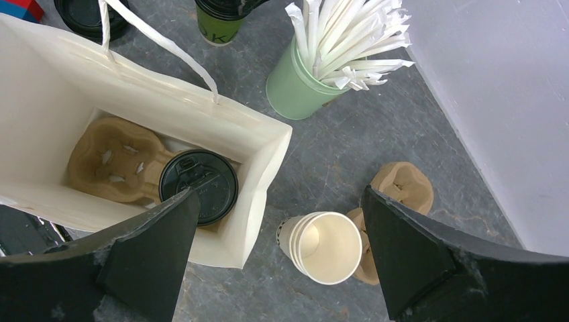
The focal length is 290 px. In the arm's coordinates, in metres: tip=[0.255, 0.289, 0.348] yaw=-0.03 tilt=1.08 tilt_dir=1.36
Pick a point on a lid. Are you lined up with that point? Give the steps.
Lid: pixel (198, 169)
Where the gripper would land if lowered vertically: (228, 202)
Error right in the picture ≈ -0.035 m
Error up in the picture ≈ 0.037 m
Picture right, in the arm's axes = (cos(yaw), sin(yaw)) = (cos(-0.03), sin(-0.03)) = (1.000, -0.030)
Picture up, in the arm's axes = (-sin(yaw), cos(yaw)) = (0.030, 1.000)
Move = error right * picture right + error up * picture up = -0.035 * (1.000, -0.030) + 0.037 * (0.030, 1.000) = (-0.034, 0.038) m
Goal = tip + move = (0.255, 0.289) + (-0.034, 0.038) = (0.221, 0.327) m
Length of the move = sqrt((-0.034)^2 + 0.038^2) = 0.051 m
Lined up (within 0.02 m)? 0.051 >= 0.02, so no
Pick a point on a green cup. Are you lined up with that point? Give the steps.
Green cup: pixel (297, 94)
Where the gripper would land if lowered vertically: (228, 202)
Error right in the picture ≈ 0.101 m
Error up in the picture ≈ 0.159 m
Picture right, in the arm's axes = (cos(yaw), sin(yaw)) = (cos(-0.03), sin(-0.03)) = (1.000, -0.030)
Picture up, in the arm's axes = (-sin(yaw), cos(yaw)) = (0.030, 1.000)
Move = error right * picture right + error up * picture up = 0.101 * (1.000, -0.030) + 0.159 * (0.030, 1.000) = (0.106, 0.156) m
Goal = tip + move = (0.255, 0.289) + (0.106, 0.156) = (0.361, 0.445) m
Length of the move = sqrt(0.106^2 + 0.156^2) = 0.189 m
Lined up (within 0.02 m)? 0.189 >= 0.02, so no
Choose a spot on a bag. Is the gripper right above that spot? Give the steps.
Bag: pixel (72, 84)
Where the gripper would land if lowered vertically: (228, 202)
Error right in the picture ≈ -0.166 m
Error up in the picture ≈ 0.119 m
Picture right, in the arm's axes = (cos(yaw), sin(yaw)) = (cos(-0.03), sin(-0.03)) = (1.000, -0.030)
Picture up, in the arm's axes = (-sin(yaw), cos(yaw)) = (0.030, 1.000)
Move = error right * picture right + error up * picture up = -0.166 * (1.000, -0.030) + 0.119 * (0.030, 1.000) = (-0.162, 0.124) m
Goal = tip + move = (0.255, 0.289) + (-0.162, 0.124) = (0.093, 0.413) m
Length of the move = sqrt((-0.162)^2 + 0.124^2) = 0.204 m
Lined up (within 0.02 m)? 0.204 >= 0.02, so no
